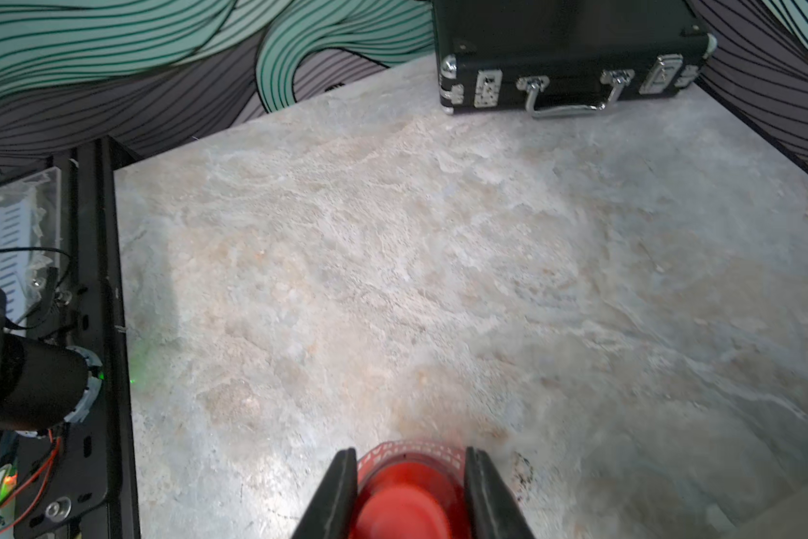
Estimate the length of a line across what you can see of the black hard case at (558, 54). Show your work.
Physical size ~ 29.4 cm
Opposite edges: (436, 54), (705, 54)
Apparent size = 705 - 436 = 269 px
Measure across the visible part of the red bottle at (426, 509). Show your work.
Physical size ~ 2.7 cm
Opposite edges: (354, 509), (466, 509)
Apparent size = 466 - 354 = 112 px
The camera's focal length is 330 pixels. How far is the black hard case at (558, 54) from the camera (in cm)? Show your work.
Depth = focal length * physical size / apparent size = 330 * 29.4 / 269 = 36.1 cm
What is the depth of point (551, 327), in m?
0.30
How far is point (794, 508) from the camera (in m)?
0.23
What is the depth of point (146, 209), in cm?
38.0
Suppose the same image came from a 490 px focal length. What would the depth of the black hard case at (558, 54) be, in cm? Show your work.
Depth = focal length * physical size / apparent size = 490 * 29.4 / 269 = 53.6 cm
